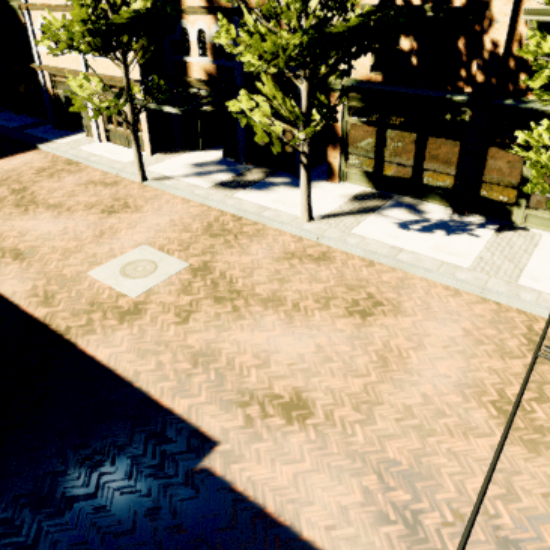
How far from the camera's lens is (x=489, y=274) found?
519 inches

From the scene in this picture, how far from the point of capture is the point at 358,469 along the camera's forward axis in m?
8.46

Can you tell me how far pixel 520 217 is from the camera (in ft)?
50.2

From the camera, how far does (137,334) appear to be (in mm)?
11451

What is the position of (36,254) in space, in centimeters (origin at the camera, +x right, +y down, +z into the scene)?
(-723, -67, 1460)

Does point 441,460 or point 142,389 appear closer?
point 441,460

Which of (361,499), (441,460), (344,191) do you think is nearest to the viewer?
(361,499)

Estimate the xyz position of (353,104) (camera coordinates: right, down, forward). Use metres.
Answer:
(2.87, -6.22, 16.95)

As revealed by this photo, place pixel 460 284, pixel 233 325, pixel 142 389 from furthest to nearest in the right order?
pixel 460 284
pixel 233 325
pixel 142 389

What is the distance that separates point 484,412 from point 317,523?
3.95m

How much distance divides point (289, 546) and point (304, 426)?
7.11ft

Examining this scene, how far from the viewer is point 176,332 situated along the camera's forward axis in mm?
11482

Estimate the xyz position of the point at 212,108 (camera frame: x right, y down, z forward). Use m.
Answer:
(-2.73, -7.36, 20.58)

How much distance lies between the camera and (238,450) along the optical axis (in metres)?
8.80

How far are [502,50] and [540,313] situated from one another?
7.50 m

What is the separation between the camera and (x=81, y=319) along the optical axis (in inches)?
470

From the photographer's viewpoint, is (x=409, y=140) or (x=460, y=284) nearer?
(x=460, y=284)

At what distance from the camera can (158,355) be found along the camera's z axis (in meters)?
10.9

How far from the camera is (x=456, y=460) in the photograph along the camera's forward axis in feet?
28.2

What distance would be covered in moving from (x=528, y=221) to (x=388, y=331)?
7.32 m

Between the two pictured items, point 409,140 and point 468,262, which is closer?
point 468,262

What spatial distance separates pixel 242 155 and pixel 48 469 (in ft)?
48.4

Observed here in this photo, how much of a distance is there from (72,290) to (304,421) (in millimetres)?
7388
